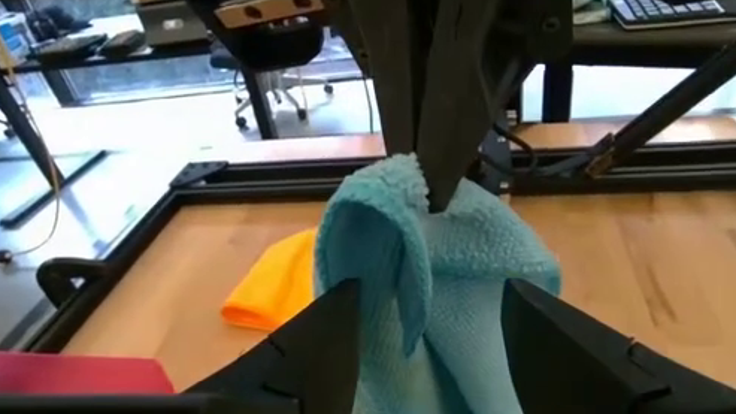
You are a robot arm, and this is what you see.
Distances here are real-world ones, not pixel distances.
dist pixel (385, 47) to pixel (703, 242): 17.7in
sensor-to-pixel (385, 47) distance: 5.2in
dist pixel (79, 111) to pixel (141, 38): 93.6in
